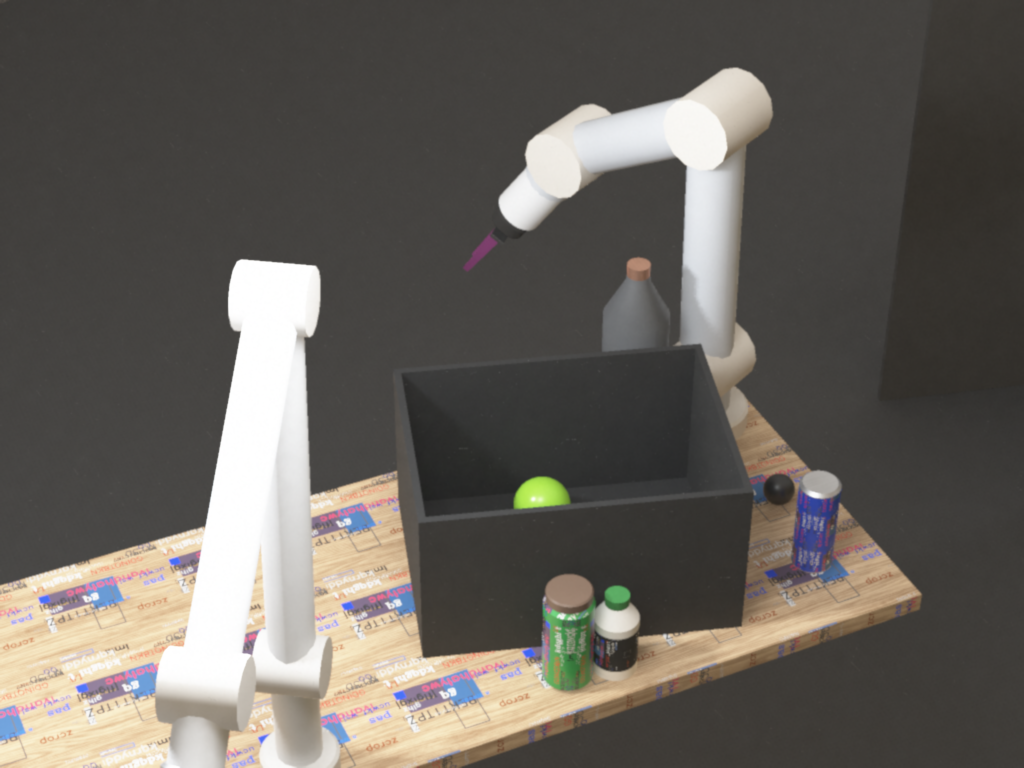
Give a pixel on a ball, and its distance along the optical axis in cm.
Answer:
(779, 489), 285.1 cm

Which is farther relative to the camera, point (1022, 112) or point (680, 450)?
point (1022, 112)

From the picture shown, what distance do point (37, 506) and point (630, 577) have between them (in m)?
1.758

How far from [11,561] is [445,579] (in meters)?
1.581

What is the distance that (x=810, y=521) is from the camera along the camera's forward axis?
271.7cm

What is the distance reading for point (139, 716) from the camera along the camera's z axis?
2571 millimetres

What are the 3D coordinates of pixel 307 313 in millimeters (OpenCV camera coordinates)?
(-201, -69, 2129)

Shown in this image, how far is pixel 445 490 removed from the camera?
2.874 metres

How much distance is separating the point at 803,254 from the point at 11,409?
171.7 centimetres

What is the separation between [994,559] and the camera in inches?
154.73

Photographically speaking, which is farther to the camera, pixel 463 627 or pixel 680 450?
pixel 680 450

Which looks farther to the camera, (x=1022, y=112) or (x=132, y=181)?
(x=132, y=181)

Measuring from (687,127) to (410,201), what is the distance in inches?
87.80

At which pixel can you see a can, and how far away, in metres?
(816, 521), 2.715 metres

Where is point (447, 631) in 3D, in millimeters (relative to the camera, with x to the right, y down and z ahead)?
(-78, 301, 2628)

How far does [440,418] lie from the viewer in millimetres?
2799

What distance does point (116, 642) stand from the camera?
267.0 cm

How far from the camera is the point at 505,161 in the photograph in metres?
5.019

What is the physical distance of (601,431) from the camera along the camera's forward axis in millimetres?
2850
